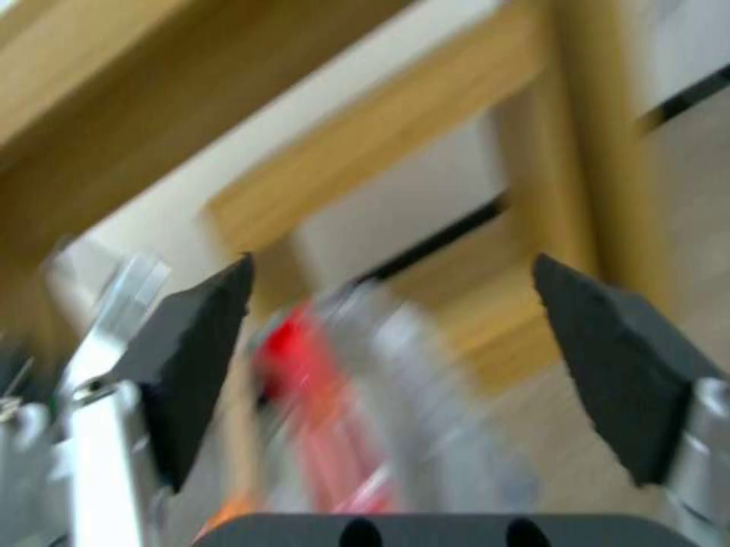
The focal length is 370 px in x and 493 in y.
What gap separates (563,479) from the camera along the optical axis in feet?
1.856

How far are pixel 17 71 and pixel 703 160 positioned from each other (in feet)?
4.930

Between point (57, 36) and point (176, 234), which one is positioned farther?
point (176, 234)

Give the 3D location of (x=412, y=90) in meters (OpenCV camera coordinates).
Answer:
(0.074, -0.213, 0.580)

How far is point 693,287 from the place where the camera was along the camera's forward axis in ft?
2.326

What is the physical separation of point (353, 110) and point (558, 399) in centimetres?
53.7

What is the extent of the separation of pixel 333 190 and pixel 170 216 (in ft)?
2.810

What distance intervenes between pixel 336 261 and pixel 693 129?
1.210 metres

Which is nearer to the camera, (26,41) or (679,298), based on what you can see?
(26,41)

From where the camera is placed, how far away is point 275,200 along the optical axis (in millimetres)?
612

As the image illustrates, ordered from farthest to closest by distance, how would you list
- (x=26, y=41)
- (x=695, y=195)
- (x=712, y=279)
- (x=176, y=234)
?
1. (x=176, y=234)
2. (x=695, y=195)
3. (x=712, y=279)
4. (x=26, y=41)

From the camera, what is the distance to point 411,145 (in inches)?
23.51

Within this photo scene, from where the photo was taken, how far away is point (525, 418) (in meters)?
0.679

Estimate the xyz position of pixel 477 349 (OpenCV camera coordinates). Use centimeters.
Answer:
(21.9, 11.6, 71.3)

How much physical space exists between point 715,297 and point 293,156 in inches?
31.04

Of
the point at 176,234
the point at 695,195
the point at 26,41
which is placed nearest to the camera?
the point at 26,41

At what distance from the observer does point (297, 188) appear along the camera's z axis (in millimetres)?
609

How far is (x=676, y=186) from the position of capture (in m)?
0.977

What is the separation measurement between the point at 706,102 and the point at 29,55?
1798 millimetres

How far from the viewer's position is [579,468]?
56.6 centimetres

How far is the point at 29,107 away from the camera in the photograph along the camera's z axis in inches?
19.76

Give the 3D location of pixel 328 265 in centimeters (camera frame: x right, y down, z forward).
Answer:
(-13.7, -1.3, 133.9)

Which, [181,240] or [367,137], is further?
[181,240]
